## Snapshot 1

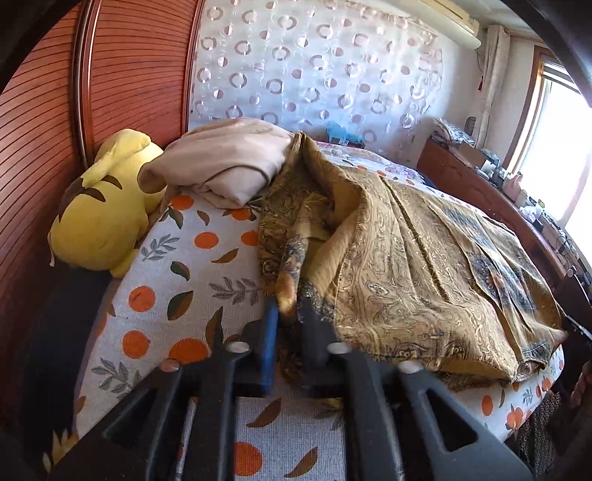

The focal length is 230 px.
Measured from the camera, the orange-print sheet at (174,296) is 14 centimeters away.
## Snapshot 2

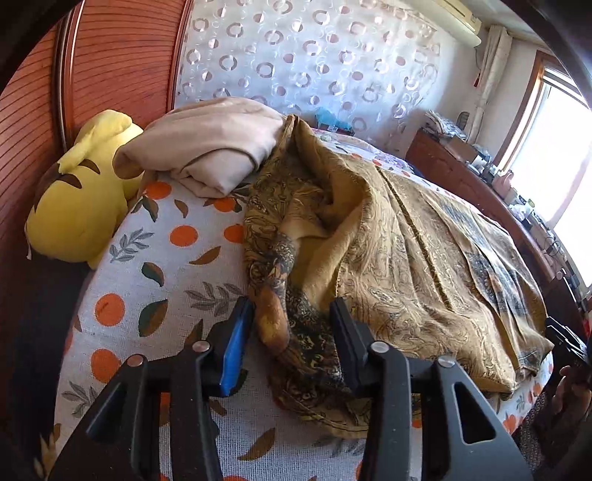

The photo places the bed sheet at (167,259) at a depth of 13 centimeters.
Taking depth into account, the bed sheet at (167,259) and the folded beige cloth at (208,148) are 10 centimeters apart.
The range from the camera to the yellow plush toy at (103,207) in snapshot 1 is 31 centimeters.
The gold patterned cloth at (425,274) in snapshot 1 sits 19 centimeters from the camera.
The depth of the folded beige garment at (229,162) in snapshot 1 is 21 centimeters.
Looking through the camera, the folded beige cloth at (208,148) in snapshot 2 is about 17 centimeters away.
